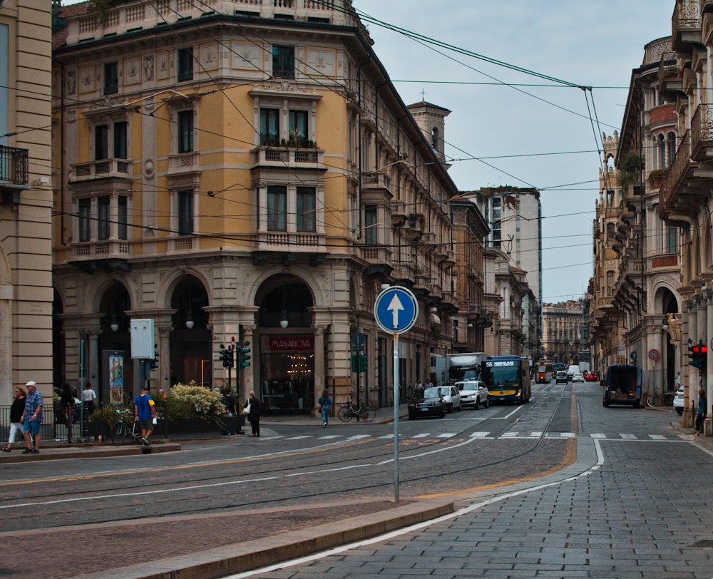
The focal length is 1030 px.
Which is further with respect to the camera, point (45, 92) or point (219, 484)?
point (45, 92)

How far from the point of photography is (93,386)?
48.4 m

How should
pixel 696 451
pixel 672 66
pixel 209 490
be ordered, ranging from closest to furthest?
1. pixel 209 490
2. pixel 696 451
3. pixel 672 66

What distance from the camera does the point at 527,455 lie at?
24.6m

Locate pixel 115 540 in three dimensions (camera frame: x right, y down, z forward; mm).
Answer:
(-2437, 2538, 10422)

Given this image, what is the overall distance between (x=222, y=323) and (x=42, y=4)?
19026 millimetres

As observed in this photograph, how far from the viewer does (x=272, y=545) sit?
9.52 m

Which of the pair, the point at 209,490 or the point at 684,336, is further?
the point at 684,336

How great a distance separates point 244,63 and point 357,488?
1249 inches

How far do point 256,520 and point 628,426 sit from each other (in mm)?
28635

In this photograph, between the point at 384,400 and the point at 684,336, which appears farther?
the point at 384,400

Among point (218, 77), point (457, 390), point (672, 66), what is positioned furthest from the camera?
point (457, 390)

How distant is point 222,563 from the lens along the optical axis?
28.6 ft

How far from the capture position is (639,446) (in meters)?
27.6

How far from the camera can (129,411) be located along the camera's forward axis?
28.5 meters

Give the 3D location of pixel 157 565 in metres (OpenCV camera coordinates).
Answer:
(-1.63, 2.26, 8.42)

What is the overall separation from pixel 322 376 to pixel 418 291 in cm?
1768

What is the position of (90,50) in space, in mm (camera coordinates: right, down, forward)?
(-12413, -11147, 48094)

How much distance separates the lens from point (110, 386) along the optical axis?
31.0 meters

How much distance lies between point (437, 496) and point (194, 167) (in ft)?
107

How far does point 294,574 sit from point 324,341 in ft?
128

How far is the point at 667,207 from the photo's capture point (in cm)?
3269

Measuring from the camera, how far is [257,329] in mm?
48906
